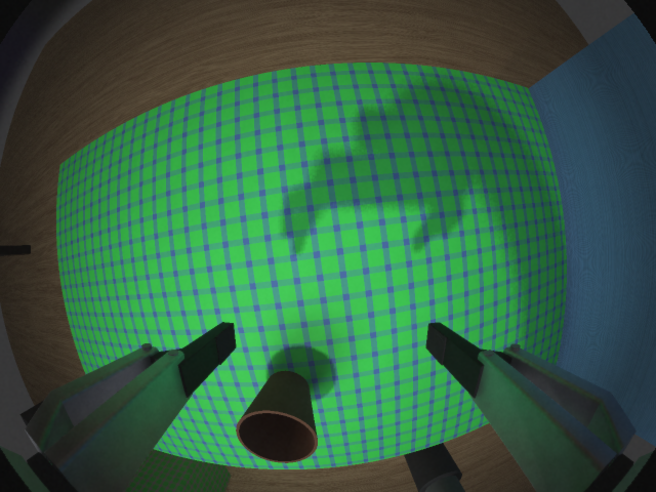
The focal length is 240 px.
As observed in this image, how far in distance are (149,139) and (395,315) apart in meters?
0.405

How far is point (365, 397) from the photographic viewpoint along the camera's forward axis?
26.3 centimetres

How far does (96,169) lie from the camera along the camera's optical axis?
24.8 centimetres

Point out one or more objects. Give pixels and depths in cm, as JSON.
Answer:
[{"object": "cup", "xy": [277, 428], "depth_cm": 21.2}]

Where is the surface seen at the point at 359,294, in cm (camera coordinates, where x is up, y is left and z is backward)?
(-5.4, -3.5, -26.1)

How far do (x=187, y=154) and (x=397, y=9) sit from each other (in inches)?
65.37

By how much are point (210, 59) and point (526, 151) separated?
1449 millimetres

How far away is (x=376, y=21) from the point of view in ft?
3.085

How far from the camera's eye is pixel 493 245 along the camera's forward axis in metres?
0.265

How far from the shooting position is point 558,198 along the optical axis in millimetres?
268

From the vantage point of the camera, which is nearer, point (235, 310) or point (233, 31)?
point (235, 310)

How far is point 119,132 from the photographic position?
24.9cm

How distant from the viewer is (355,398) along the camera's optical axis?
0.263 m

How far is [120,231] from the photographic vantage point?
25.2 cm

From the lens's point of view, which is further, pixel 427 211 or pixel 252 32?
pixel 252 32

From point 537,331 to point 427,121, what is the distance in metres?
0.371

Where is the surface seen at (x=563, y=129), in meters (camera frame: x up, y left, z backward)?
(0.204, -0.412, -0.237)
